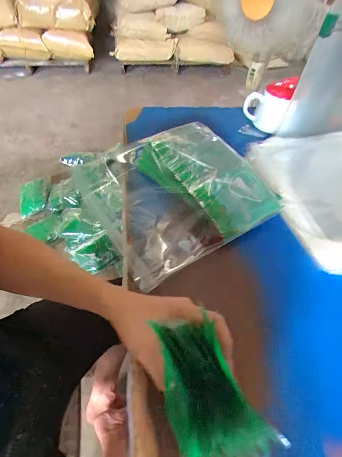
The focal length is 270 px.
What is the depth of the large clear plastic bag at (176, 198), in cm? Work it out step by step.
Opposite edges: (123, 276), (268, 185)
Physical span ≈ 30.9 cm
Apparent span = √((268 − 123)² + (276 − 185)²) = 171 px
Distance = focal length × physical span ÷ apparent span = 270 × 30.9 ÷ 171 = 48.8 cm
